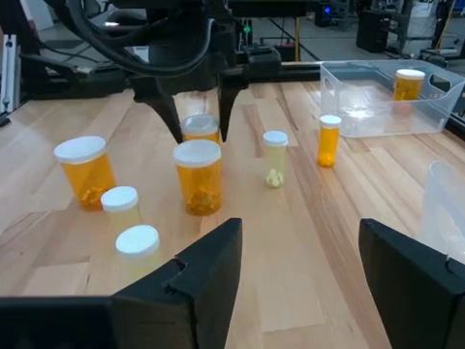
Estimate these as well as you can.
<question>The gripper tips — how far from the white cap at <76, 151>? Report lengths in mm. Format: JSON</question>
<answer>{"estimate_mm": 280}</answer>
